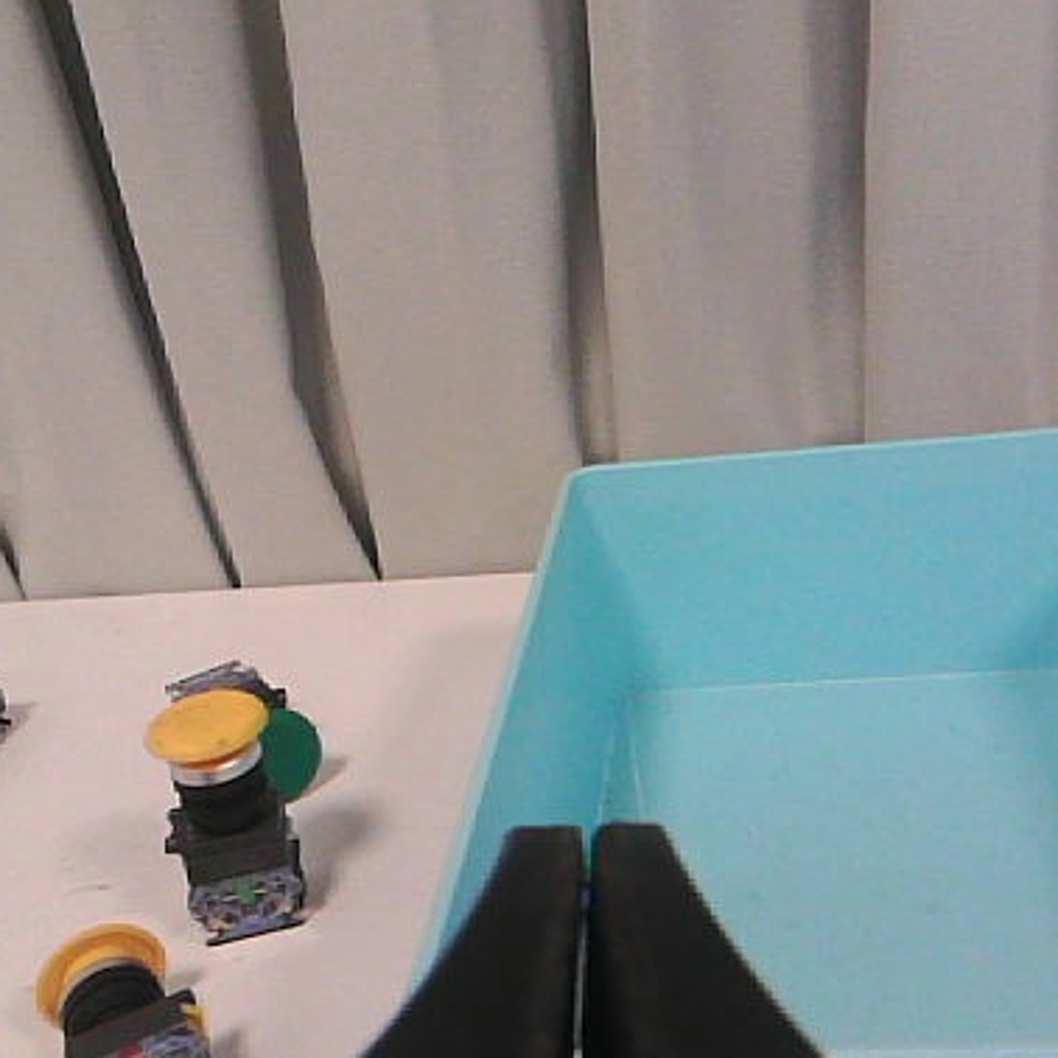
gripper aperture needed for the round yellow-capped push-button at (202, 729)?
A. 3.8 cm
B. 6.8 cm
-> A.
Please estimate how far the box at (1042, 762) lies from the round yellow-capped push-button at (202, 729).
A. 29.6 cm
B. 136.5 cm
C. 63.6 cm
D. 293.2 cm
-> A.
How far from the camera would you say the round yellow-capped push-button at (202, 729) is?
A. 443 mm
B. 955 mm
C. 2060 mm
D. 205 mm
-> A.
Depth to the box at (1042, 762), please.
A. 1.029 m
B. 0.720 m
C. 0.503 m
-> C.
